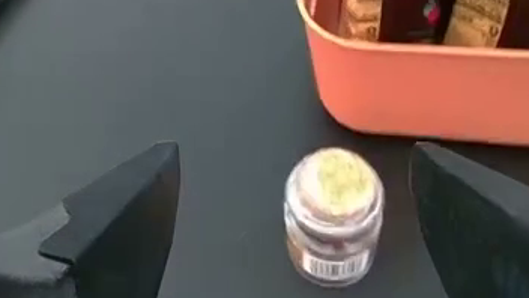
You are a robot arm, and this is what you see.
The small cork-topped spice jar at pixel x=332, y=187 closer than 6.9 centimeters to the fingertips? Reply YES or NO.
NO
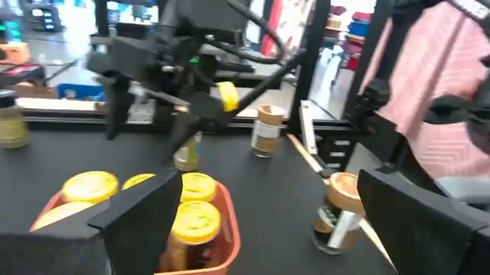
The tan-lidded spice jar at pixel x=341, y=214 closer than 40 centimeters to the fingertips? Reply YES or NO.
YES
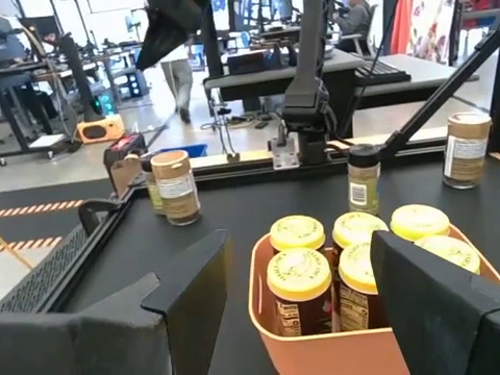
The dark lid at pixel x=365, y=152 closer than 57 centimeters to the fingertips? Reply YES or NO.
YES
